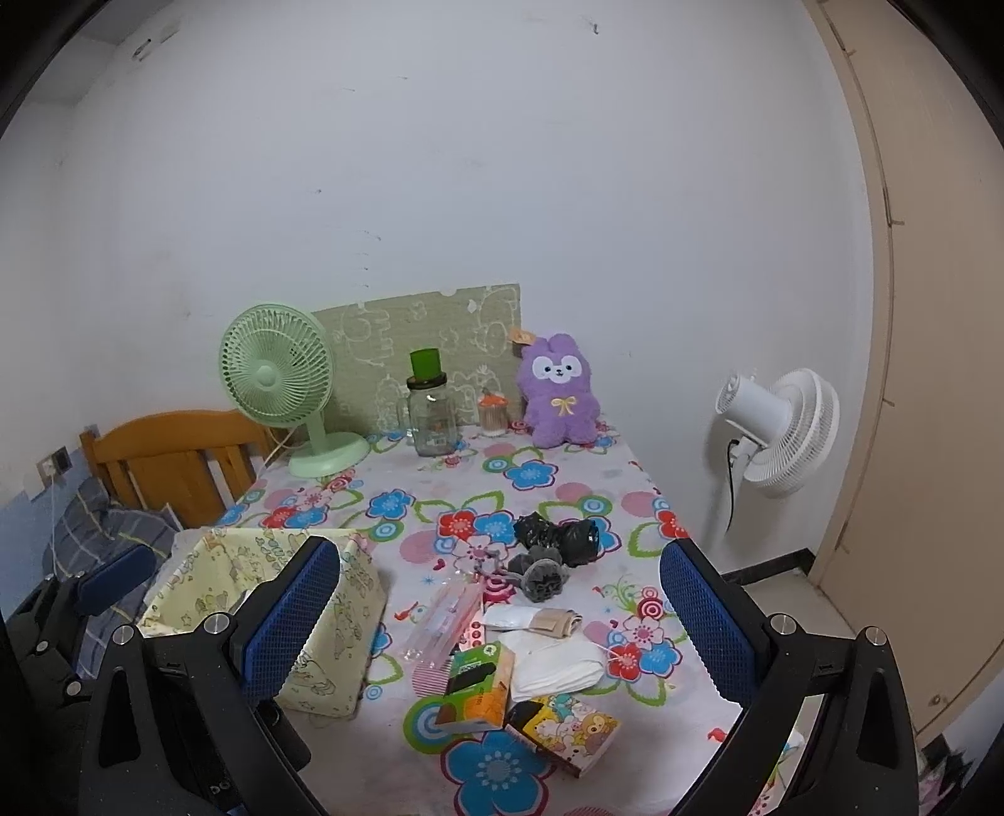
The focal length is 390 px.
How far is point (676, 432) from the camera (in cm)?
85.3
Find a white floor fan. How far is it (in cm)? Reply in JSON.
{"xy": [785, 433], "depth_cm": 62.6}
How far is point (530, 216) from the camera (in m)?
0.669
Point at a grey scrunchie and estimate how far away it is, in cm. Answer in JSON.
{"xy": [540, 572], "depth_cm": 35.1}
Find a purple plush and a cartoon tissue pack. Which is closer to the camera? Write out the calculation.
Purple plush: at (560, 389), depth ≈ 67.9 cm
Cartoon tissue pack: at (565, 732), depth ≈ 20.7 cm
Depths: 20.7 < 67.9
Closer: cartoon tissue pack
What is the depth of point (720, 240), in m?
0.679
